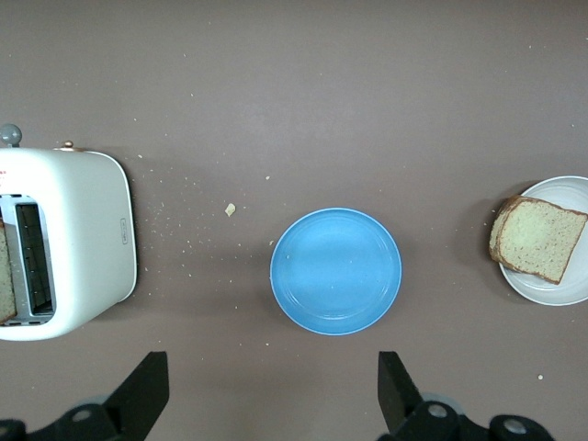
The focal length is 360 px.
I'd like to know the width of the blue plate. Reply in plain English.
Maybe 19.8 centimetres.
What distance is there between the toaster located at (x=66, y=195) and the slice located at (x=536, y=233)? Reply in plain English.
Straight line: 62.1 centimetres.
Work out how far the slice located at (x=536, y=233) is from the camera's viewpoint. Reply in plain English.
About 51.5 centimetres from the camera.
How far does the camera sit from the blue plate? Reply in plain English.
55.7 centimetres from the camera.
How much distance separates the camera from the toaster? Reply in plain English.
Around 39.6 centimetres.
